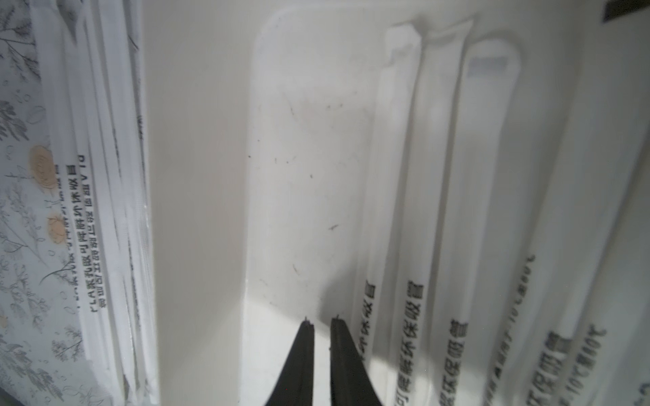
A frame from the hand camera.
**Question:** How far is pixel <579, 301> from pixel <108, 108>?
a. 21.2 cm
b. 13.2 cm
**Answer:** a. 21.2 cm

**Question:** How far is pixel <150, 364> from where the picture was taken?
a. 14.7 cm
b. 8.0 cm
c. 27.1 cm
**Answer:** a. 14.7 cm

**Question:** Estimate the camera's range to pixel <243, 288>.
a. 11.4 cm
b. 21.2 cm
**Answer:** a. 11.4 cm

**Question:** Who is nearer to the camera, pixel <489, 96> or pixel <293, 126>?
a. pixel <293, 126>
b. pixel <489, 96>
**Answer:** b. pixel <489, 96>

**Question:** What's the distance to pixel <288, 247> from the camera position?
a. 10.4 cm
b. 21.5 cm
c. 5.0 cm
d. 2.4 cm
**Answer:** a. 10.4 cm

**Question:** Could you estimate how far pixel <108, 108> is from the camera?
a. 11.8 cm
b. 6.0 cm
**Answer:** a. 11.8 cm

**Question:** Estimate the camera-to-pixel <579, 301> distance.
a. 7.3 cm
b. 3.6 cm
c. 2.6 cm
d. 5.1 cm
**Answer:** a. 7.3 cm

